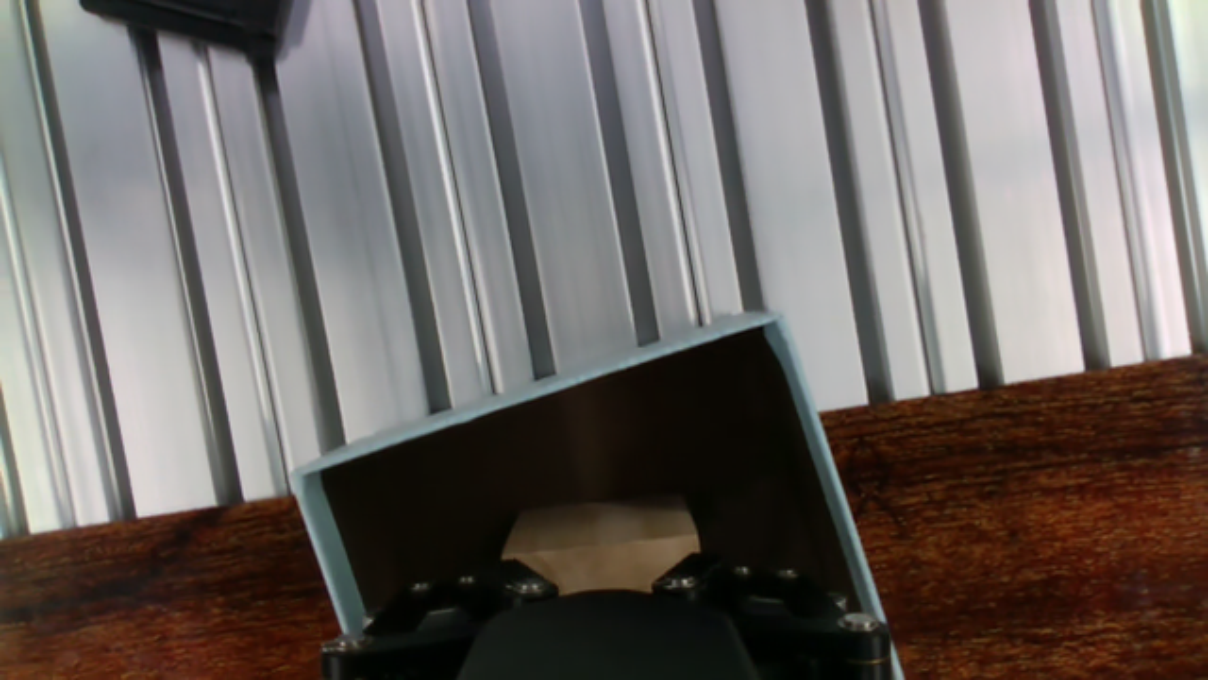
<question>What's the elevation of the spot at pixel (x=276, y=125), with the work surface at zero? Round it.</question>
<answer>It's 0 centimetres up.</answer>
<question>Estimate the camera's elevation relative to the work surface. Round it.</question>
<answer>It's 31 centimetres up.</answer>
